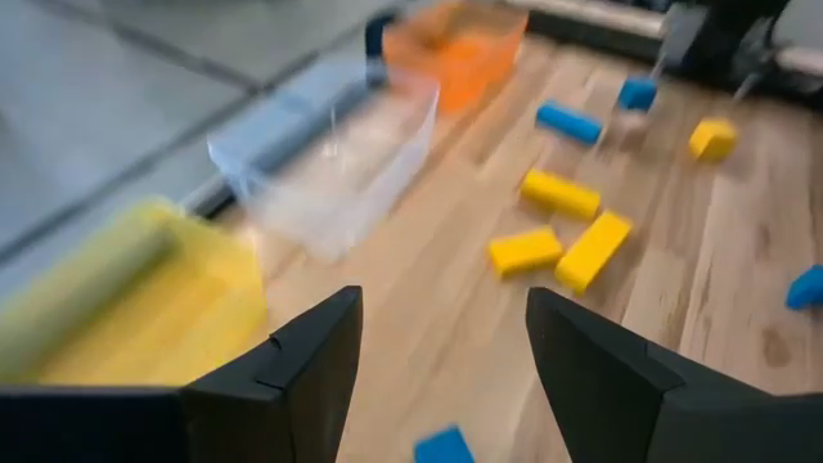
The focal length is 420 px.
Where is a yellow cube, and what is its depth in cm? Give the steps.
Location: (713, 140)
Edge pixels: (713, 118), (713, 160)
Size in pixels = 160 - 118 = 42 px
True size ≈ 4.5 cm
Depth = focal length · true size / size in pixels = 420 · 4.5 / 42 = 45.0 cm
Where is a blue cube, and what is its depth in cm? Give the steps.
Location: (638, 91)
Edge pixels: (636, 109), (639, 77)
Size in pixels = √((639 - 636)² + (109 - 77)²) = 32 px
True size ≈ 3.9 cm
Depth = focal length · true size / size in pixels = 420 · 3.9 / 32 = 51.2 cm
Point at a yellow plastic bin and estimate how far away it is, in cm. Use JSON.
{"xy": [142, 314], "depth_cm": 33.1}
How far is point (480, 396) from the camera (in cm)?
29.4
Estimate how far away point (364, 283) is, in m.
0.354
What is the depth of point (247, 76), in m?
2.139
